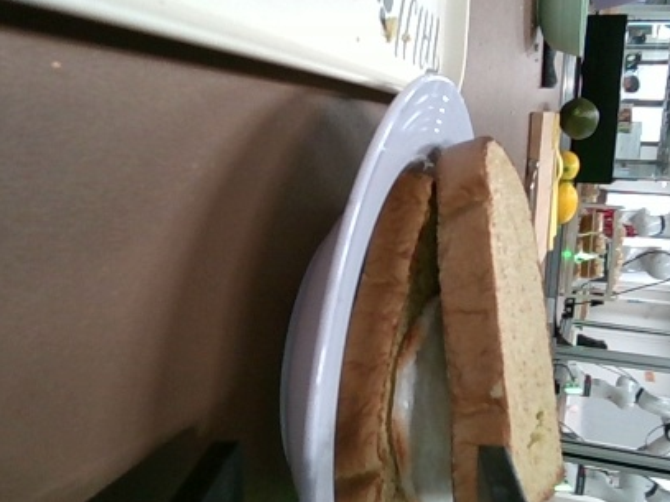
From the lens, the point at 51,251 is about 5 in away.
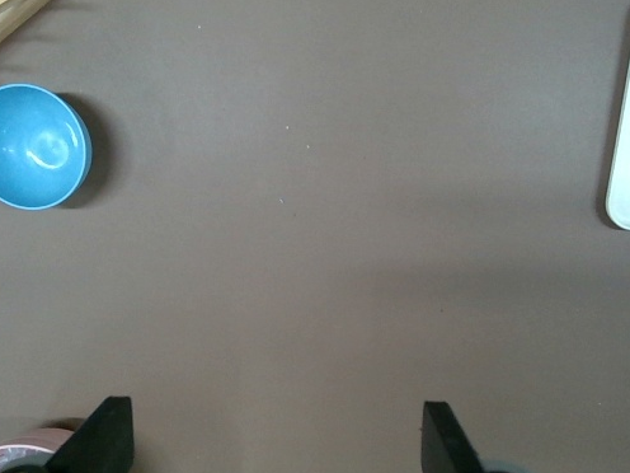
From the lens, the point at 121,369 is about 25 in away.
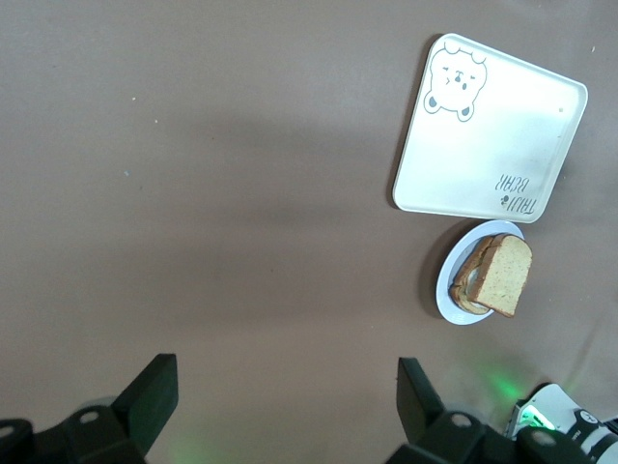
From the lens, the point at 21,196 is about 16 in away.
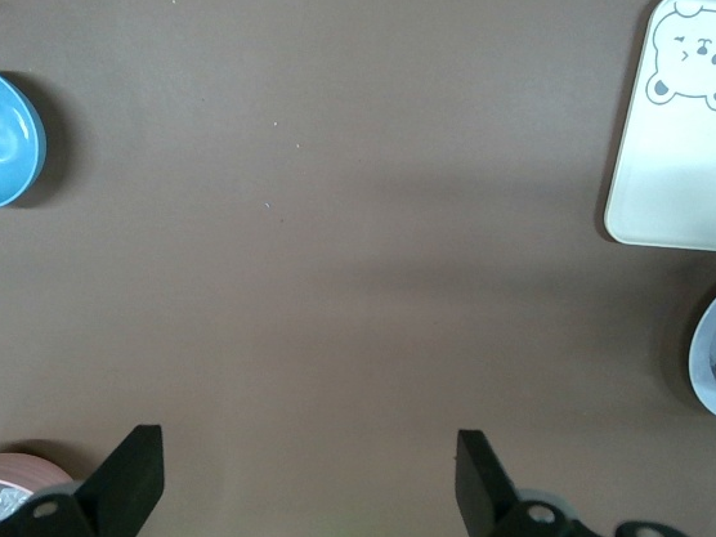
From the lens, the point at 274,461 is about 24 in away.
